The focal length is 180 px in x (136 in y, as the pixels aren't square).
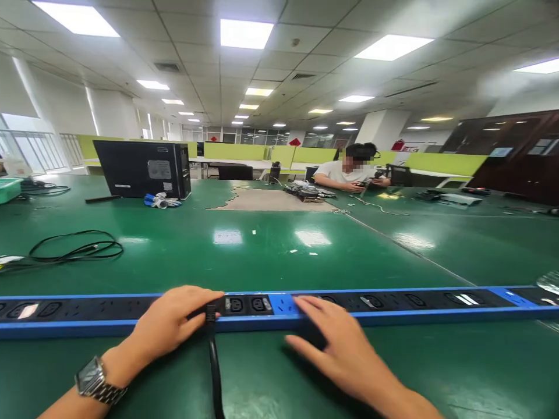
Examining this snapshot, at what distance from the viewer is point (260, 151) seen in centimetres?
414.9

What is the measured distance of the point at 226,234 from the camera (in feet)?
1.946

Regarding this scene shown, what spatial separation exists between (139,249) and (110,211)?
15.86 inches

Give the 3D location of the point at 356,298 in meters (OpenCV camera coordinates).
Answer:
(0.136, 0.221, 0.384)

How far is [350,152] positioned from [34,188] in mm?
2309

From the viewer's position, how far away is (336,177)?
1.948 meters

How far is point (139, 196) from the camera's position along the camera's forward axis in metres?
0.847

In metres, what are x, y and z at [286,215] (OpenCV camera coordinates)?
(0.025, 0.038, 0.865)

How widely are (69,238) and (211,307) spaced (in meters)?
0.565

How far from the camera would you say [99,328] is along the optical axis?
0.197 m

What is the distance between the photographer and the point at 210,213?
0.762m

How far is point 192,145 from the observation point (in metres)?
3.434

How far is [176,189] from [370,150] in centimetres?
166.3

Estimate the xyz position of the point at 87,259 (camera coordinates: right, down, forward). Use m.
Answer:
(-0.478, 0.167, 0.349)

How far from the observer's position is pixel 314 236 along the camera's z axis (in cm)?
70.6

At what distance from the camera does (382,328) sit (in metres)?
0.358
